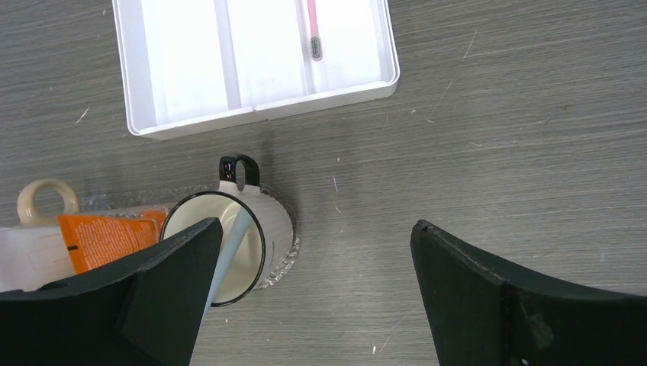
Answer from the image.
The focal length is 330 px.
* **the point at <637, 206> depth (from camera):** 0.29 m
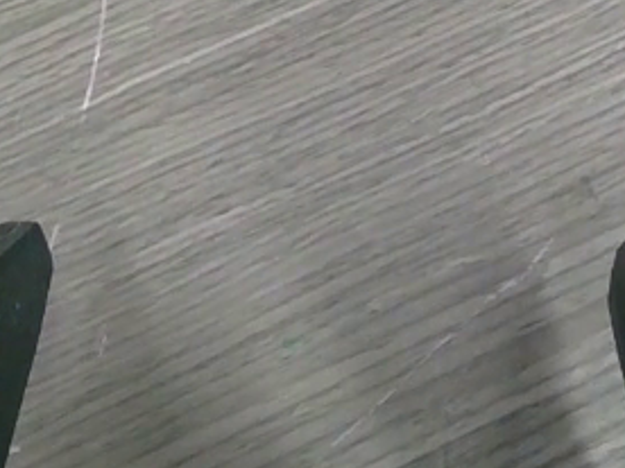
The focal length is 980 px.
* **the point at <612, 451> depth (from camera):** 0.18 m
